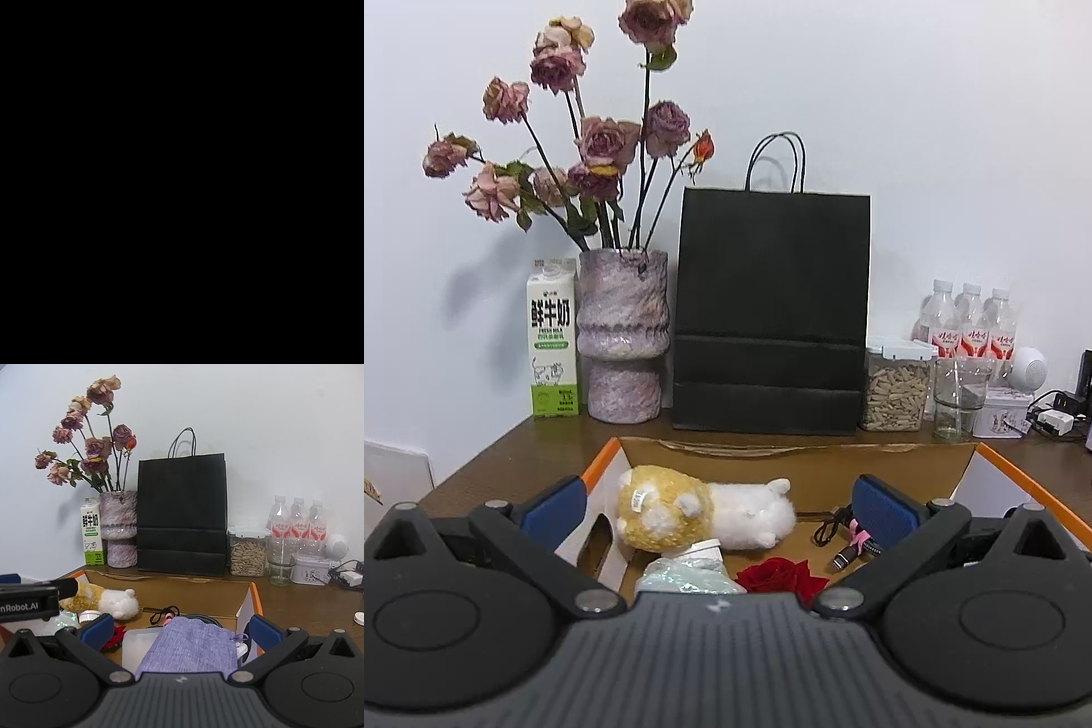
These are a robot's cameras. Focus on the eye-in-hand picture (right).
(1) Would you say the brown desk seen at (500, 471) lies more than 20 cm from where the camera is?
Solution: Yes
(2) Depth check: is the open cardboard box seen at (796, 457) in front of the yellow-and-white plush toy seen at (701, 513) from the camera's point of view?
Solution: No
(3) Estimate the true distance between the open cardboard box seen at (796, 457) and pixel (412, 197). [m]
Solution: Looks like 0.876 m.
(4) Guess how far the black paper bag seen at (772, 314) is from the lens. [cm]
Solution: Roughly 54.7 cm.
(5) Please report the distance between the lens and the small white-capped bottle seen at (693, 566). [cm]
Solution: That's 20.1 cm.
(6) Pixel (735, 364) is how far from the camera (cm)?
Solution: The camera is 55.7 cm from pixel (735, 364).
